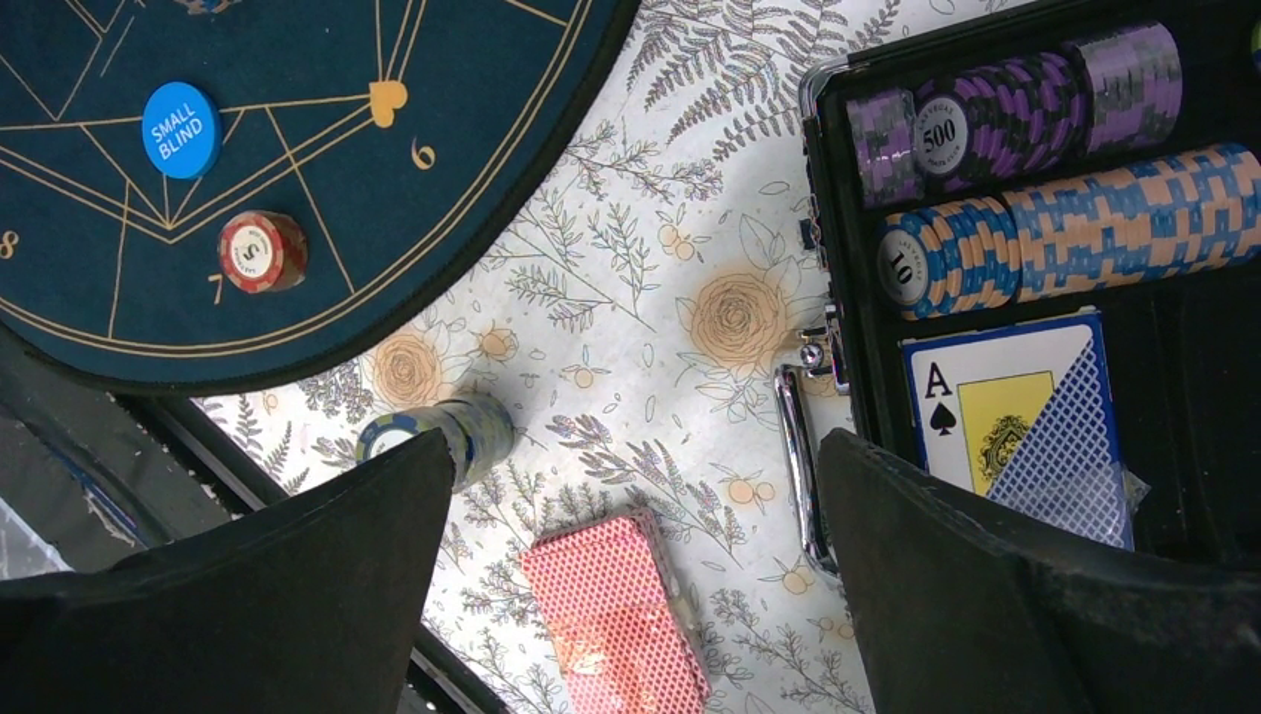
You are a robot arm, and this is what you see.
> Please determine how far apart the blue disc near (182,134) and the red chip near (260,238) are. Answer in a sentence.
Taking depth into account, the blue disc near (182,134) and the red chip near (260,238) are 8.4 centimeters apart.
